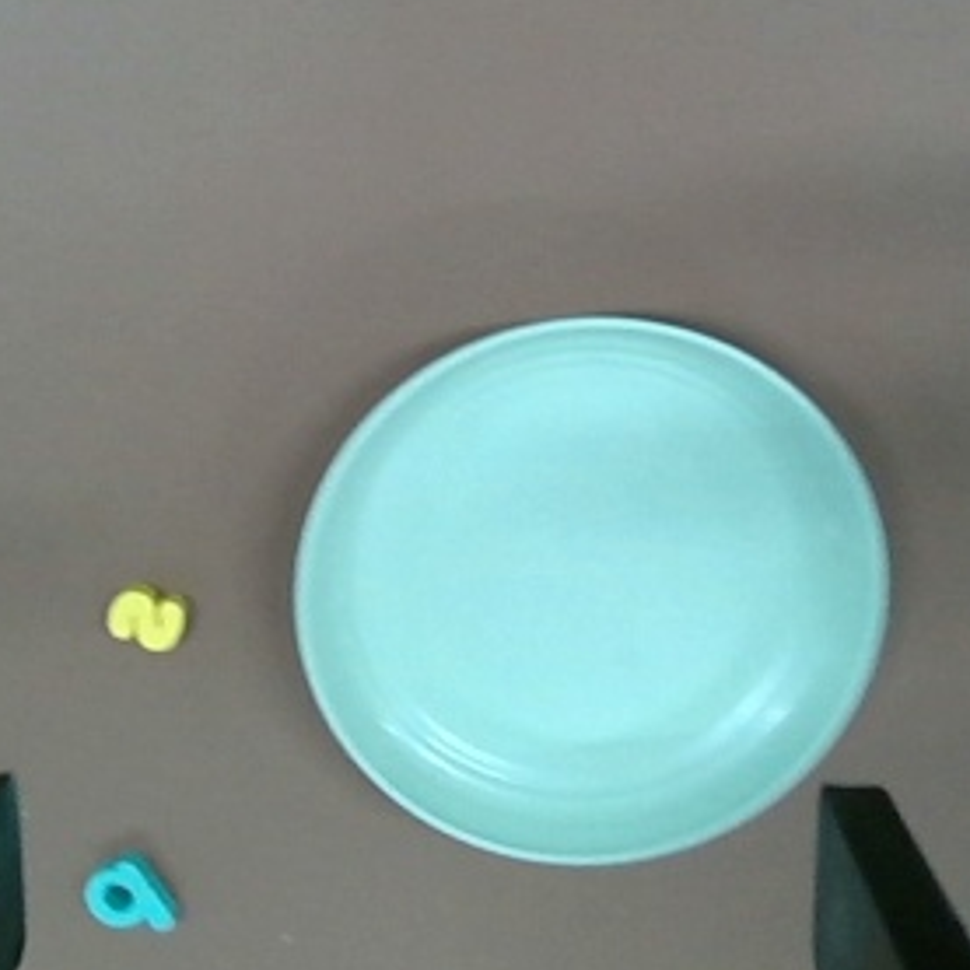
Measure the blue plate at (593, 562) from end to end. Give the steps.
Actual size: about 19.9 cm
Opposite edges: (295, 591), (884, 591)
Size in pixels = 884 - 295 = 589 px
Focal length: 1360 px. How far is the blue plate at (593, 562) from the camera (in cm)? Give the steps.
Depth = focal length * actual size / size in pixels = 1360 * 19.9 / 589 = 45.9 cm
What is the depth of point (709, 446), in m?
0.466
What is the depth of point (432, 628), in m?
0.477
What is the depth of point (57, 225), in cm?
44.8
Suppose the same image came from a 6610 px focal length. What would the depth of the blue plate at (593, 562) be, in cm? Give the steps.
Depth = focal length * actual size / size in pixels = 6610 * 19.9 / 589 = 223.3 cm
